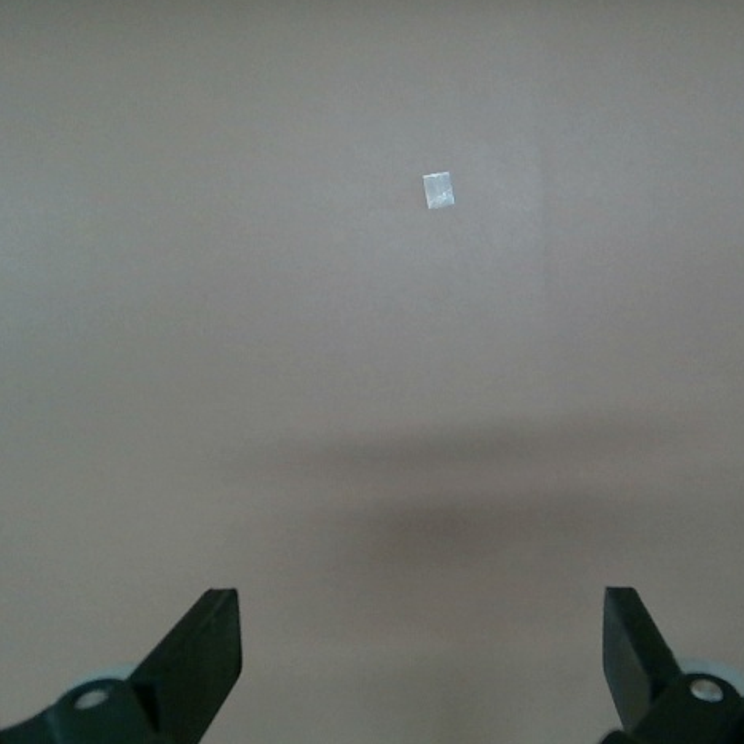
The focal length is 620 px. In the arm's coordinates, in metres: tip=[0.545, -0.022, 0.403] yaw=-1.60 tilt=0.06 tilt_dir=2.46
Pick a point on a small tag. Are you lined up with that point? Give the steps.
Small tag: pixel (440, 191)
Spot straight below the gripper: (466, 374)
Offset right in the picture ≈ -0.021 m
Offset up in the picture ≈ 0.164 m
Picture right, in the arm's axes = (cos(yaw), sin(yaw)) = (cos(-1.60), sin(-1.60)) = (-0.029, -1.000)
Picture up, in the arm's axes = (-sin(yaw), cos(yaw)) = (1.000, -0.029)
Move = offset right * picture right + offset up * picture up = -0.021 * (-0.029, -1.000) + 0.164 * (1.000, -0.029) = (0.165, 0.016) m
Goal = tip + move = (0.545, -0.022) + (0.165, 0.016) = (0.710, -0.006) m
Distance to move = sqrt(0.165^2 + 0.016^2) = 0.166 m
Lined up (within 0.02 m)? 0.166 >= 0.02, so no
